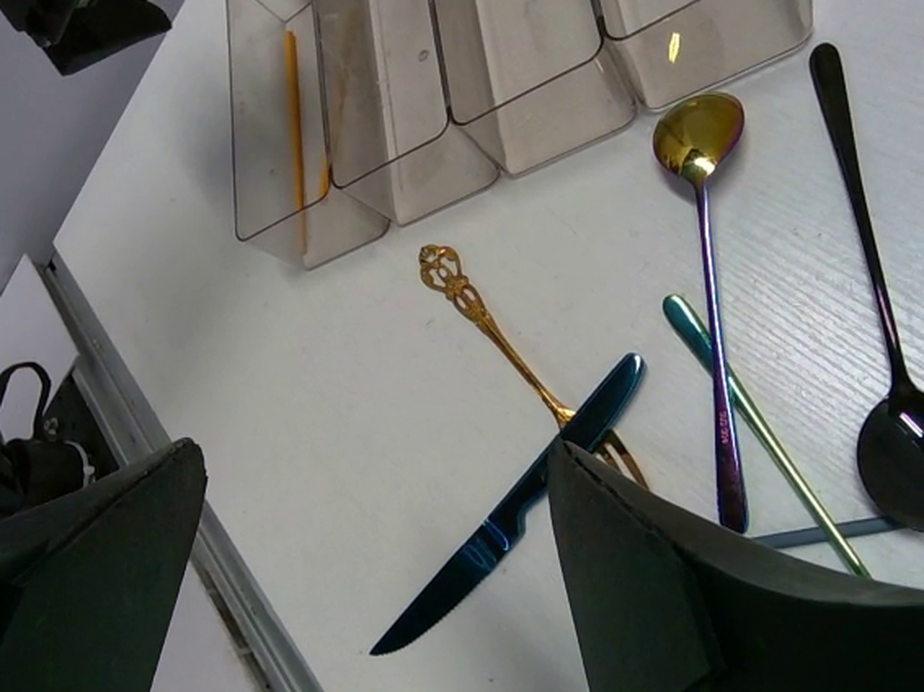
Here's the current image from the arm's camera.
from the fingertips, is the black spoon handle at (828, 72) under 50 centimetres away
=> Yes.
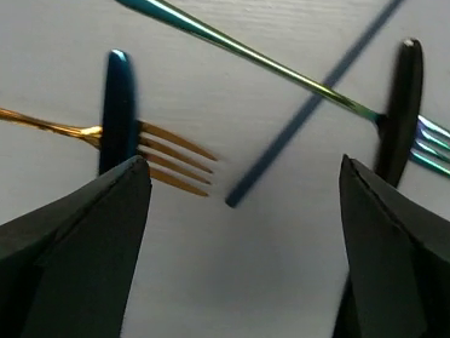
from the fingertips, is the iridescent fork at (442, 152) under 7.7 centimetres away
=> No.
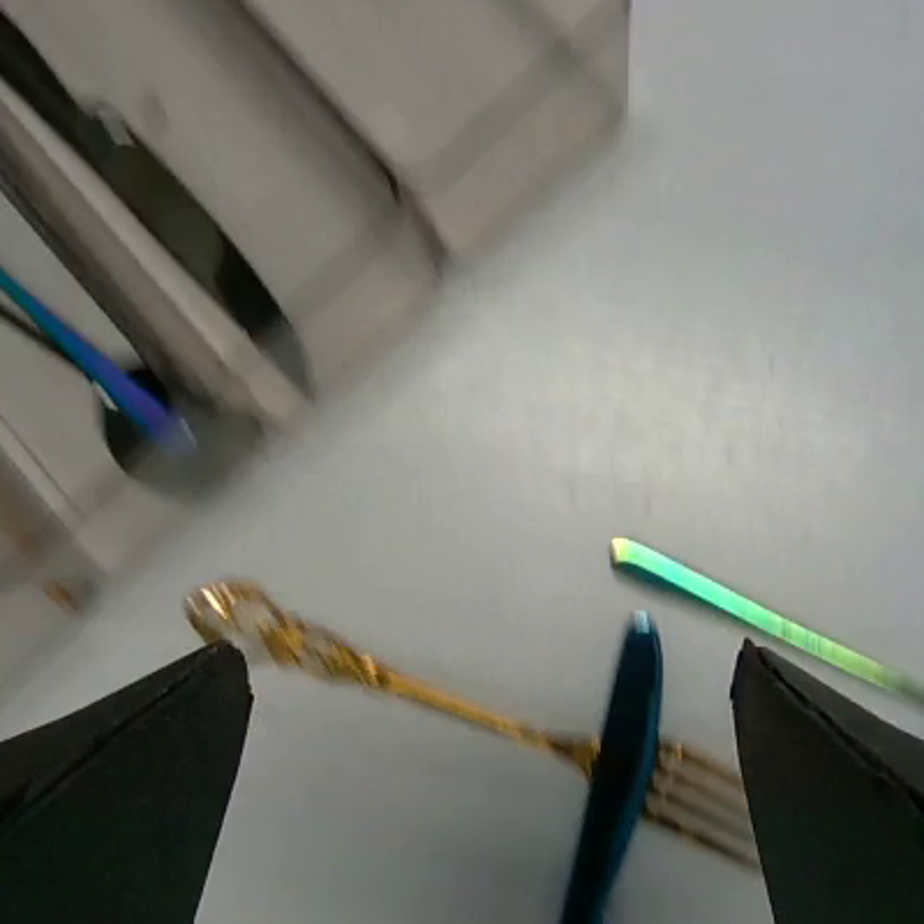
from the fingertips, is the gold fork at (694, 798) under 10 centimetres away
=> No.
